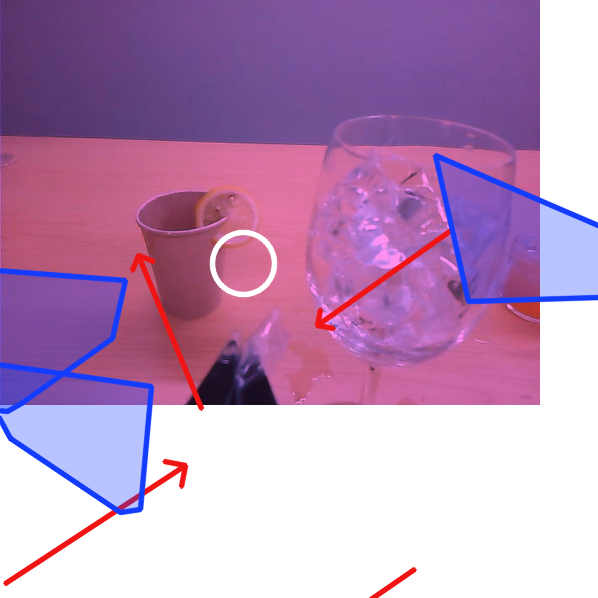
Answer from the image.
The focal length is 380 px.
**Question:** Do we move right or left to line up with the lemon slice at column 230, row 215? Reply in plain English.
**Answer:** The lateral correction needed for the lemon slice at column 230, row 215 is to the left.

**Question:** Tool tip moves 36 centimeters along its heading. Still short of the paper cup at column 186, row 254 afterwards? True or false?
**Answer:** false

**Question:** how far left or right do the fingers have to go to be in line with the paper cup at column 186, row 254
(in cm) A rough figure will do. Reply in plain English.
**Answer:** The lateral move that lines the hand up with the paper cup at column 186, row 254 is 6 centimeters left.

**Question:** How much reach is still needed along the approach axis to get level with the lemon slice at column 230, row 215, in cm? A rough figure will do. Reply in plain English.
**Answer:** In the gripper's forward direction, the gap from the tips to the lemon slice at column 230, row 215 measures 19 centimeters.

